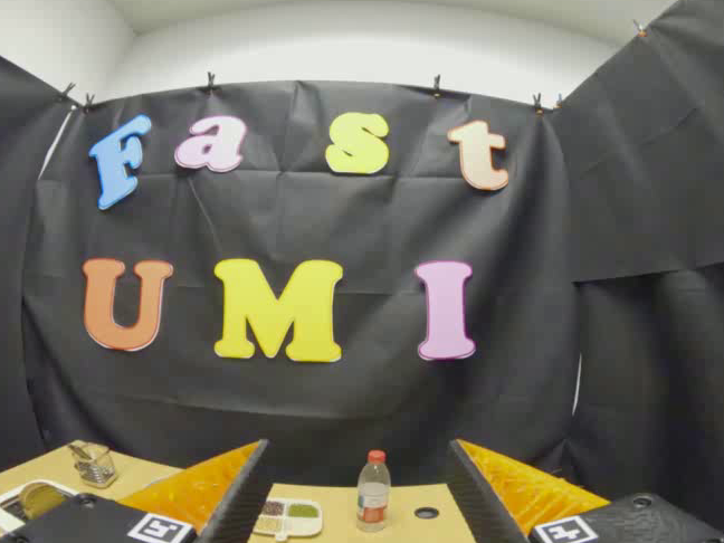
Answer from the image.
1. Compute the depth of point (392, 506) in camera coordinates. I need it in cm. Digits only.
64.5
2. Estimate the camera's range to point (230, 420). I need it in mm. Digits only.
864
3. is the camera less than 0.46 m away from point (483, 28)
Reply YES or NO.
NO
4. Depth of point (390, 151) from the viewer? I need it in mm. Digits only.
1032
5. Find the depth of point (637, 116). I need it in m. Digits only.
0.649
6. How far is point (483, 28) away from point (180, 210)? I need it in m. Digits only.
1.420
